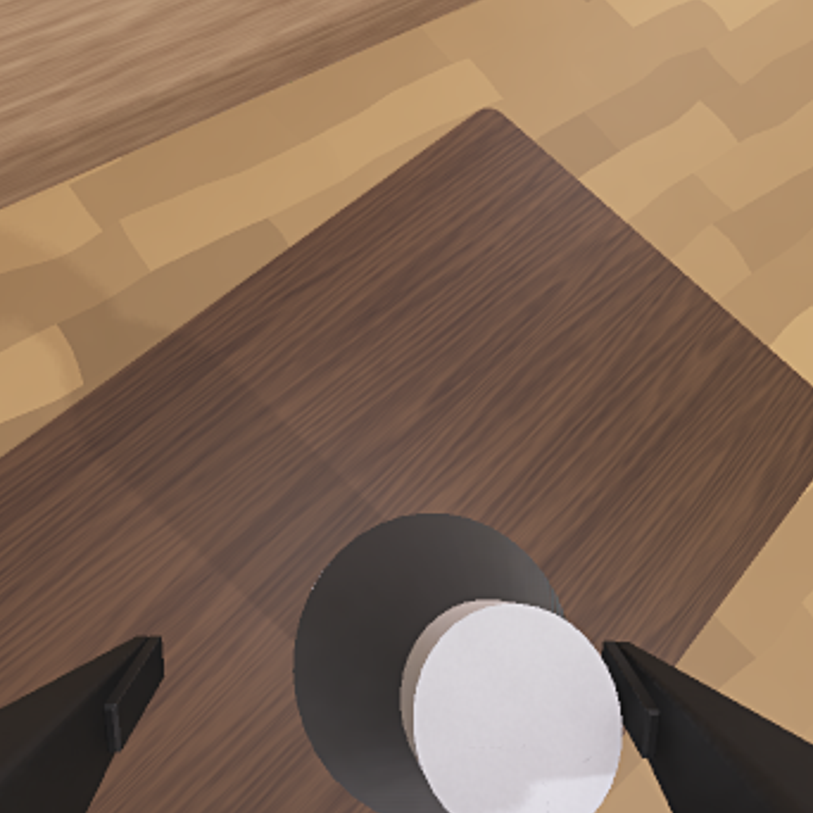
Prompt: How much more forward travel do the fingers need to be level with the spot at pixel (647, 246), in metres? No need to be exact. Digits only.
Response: 0.27

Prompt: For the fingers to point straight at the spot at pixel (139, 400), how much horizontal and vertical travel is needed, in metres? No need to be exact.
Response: 0.12 to the left; 0.01 up

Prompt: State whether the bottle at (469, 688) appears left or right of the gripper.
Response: right

